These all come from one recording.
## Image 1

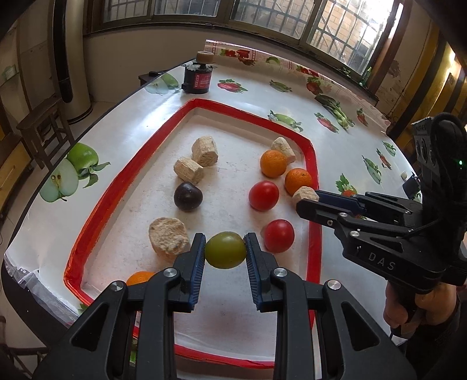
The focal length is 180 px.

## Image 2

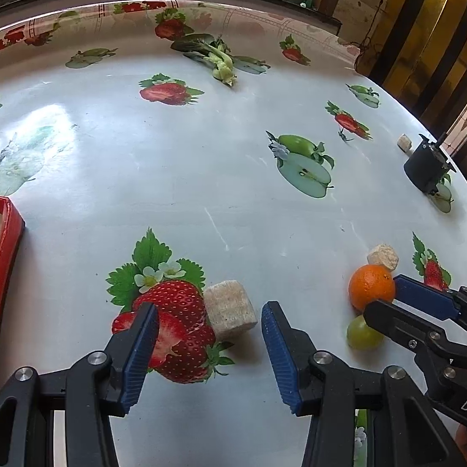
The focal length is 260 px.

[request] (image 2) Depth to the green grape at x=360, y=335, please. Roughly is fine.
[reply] 14 centimetres
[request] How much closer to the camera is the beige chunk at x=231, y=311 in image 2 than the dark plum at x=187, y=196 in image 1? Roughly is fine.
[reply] 4 centimetres
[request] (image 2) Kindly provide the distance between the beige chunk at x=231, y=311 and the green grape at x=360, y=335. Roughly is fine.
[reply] 9 centimetres
